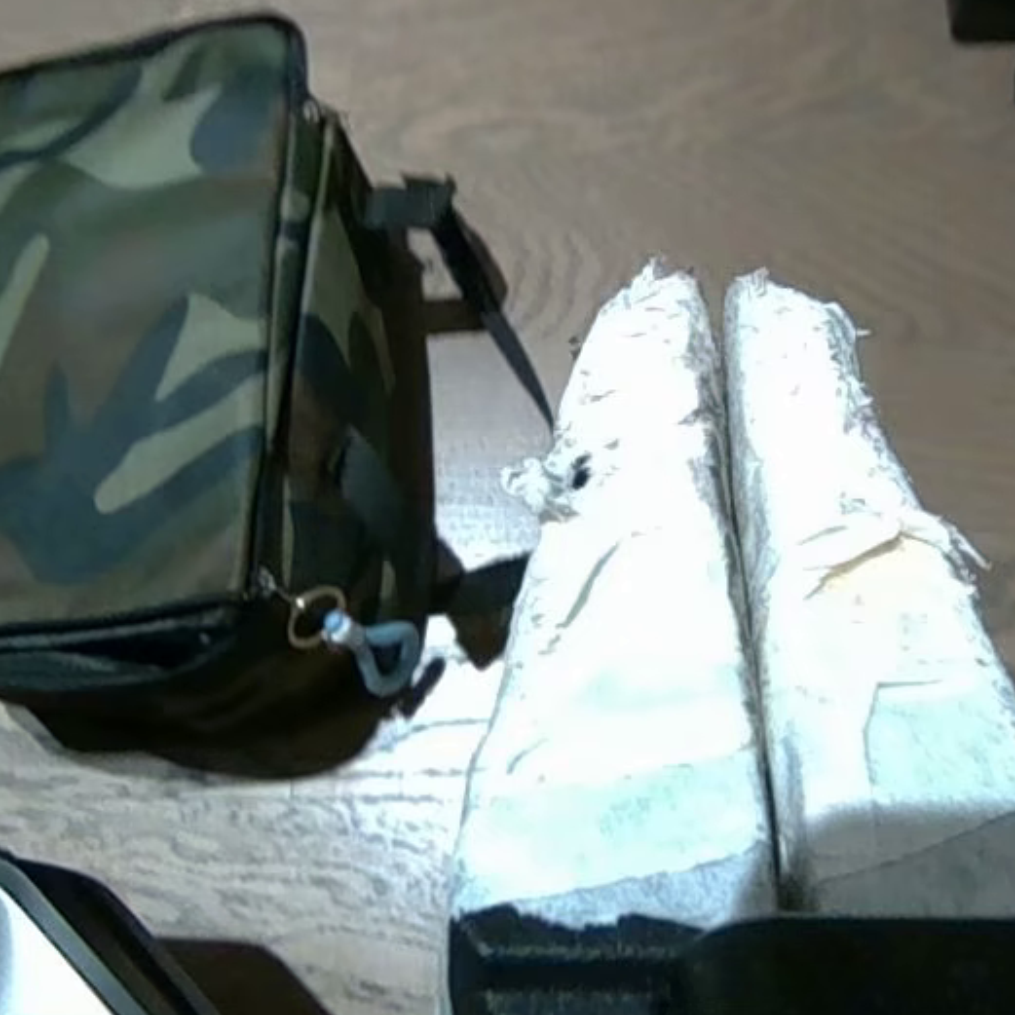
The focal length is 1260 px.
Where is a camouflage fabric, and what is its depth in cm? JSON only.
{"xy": [110, 289], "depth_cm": 57.1}
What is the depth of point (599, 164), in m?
0.788
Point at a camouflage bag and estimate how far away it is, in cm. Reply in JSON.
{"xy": [137, 552], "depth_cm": 52.5}
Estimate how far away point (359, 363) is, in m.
0.615
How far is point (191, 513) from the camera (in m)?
0.526
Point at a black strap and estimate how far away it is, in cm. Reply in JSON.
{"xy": [406, 207], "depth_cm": 65.0}
